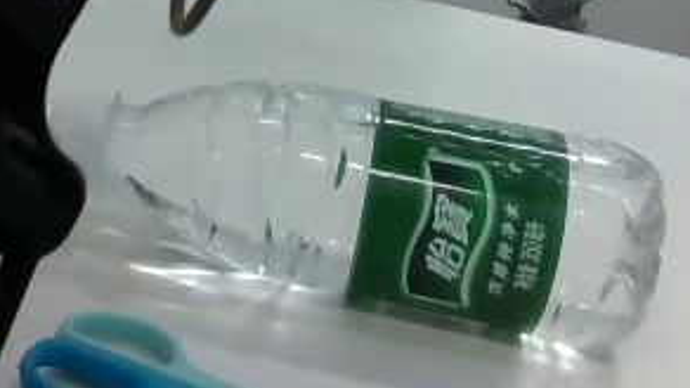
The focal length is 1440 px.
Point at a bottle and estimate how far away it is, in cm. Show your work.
Position in the image: (509, 228)
Opposite edges: (335, 293), (373, 98)
Apparent span = √((373 - 335)² + (293 - 98)²) = 199 px
Real span ≈ 5.8 cm
Distance = focal length · real span / apparent span = 1440 · 5.8 / 199 = 42.0 cm
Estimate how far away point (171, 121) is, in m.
0.429
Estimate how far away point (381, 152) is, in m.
0.414
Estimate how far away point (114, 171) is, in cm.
43.0
